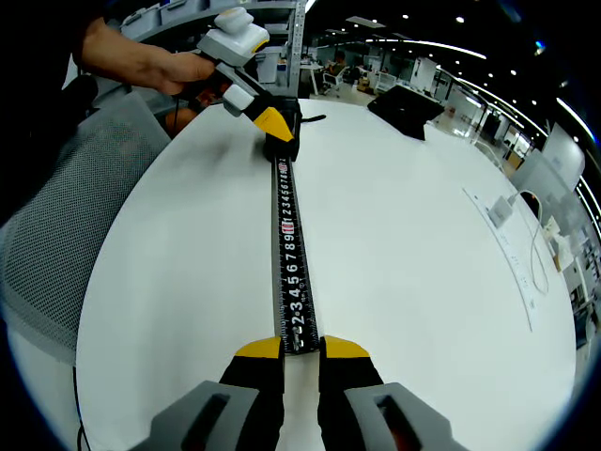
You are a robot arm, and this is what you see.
**Question:** Based on this photo, what's the distance between the spot at x=400, y=82 and the case at pixel x=283, y=149? [centimeters] Return JSON.
**Answer:** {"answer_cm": 563.4}

**Question:** Quick check: how far is the blade at pixel x=289, y=258 from the spot at x=403, y=161? [centimeters] Return JSON.
**Answer:** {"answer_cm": 29.6}

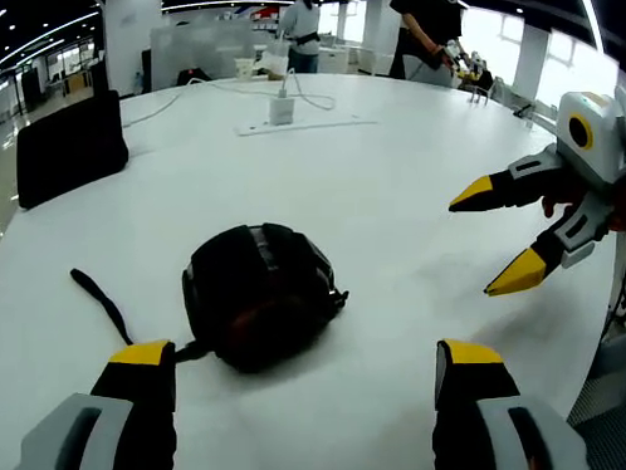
**Question:** Based on this photo, what's the distance between the spot at x=319, y=437 and the thin black strap at pixel x=99, y=299? [centimeters] Return JSON.
**Answer:** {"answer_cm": 21.5}

**Question:** Quick check: how far is the spot at x=397, y=322 from the spot at x=371, y=39? [centimeters] Return JSON.
**Answer:** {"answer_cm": 638.9}

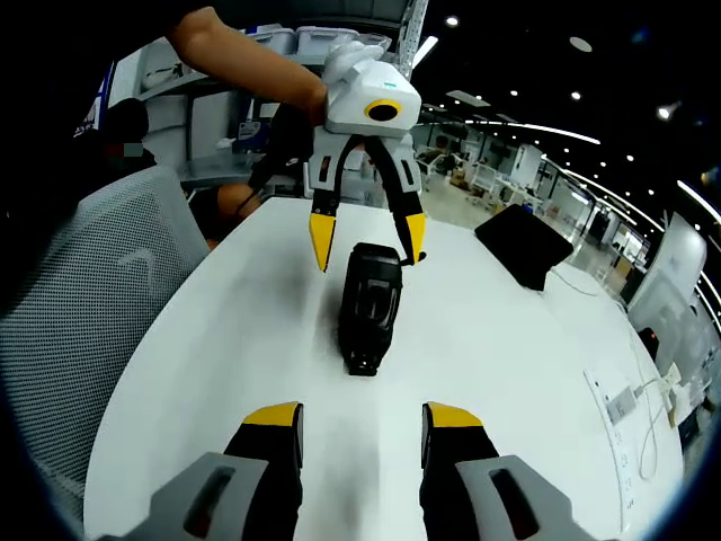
**Question:** Based on this photo, what's the distance between the spot at x=399, y=459 and the tape measure at pixel x=370, y=304? [centimeters] Return JSON.
**Answer:** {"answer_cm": 12.4}

**Question:** Quick check: how far is the spot at x=519, y=378 from the spot at x=238, y=293? [centimeters] Return JSON.
**Answer:** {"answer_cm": 34.4}

